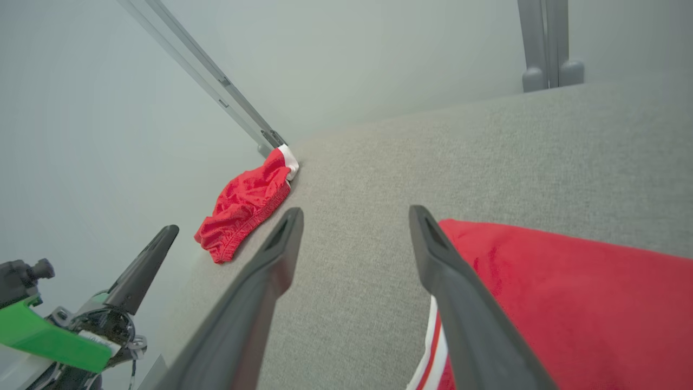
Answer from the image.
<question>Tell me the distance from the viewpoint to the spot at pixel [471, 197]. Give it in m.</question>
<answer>0.263 m.</answer>
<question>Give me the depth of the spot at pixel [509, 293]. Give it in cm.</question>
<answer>16.3 cm.</answer>
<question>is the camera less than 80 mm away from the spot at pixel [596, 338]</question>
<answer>no</answer>
